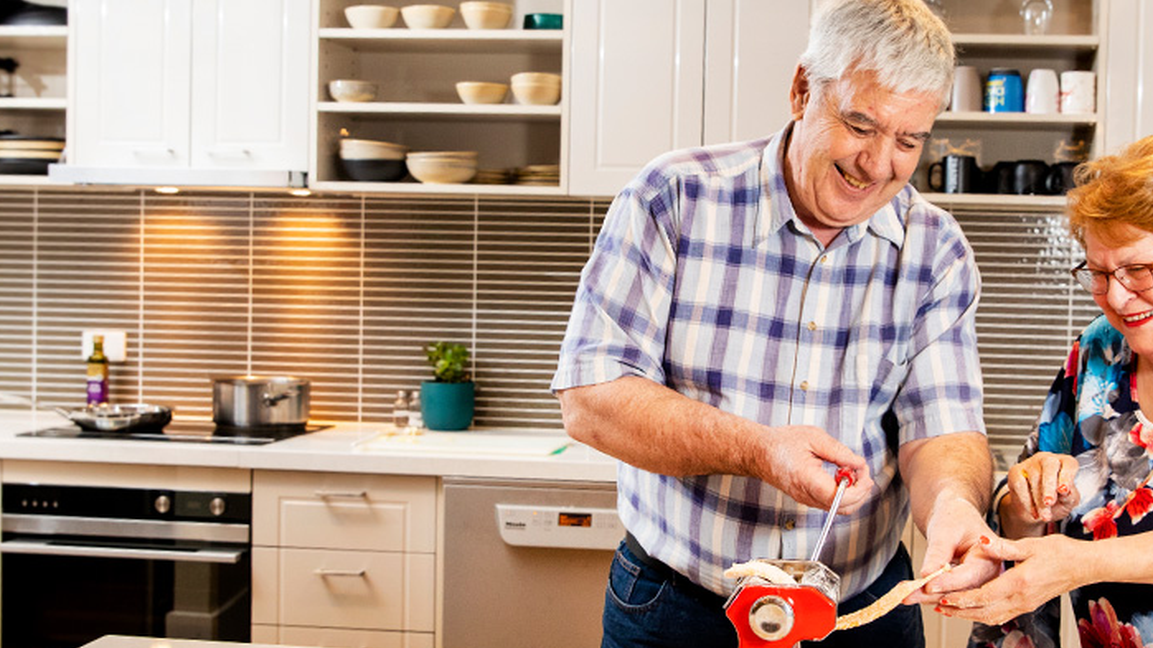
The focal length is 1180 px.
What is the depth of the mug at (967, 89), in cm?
335.4
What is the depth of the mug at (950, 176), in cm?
333.2
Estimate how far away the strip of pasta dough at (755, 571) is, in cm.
135.4
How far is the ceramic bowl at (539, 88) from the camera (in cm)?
337.3
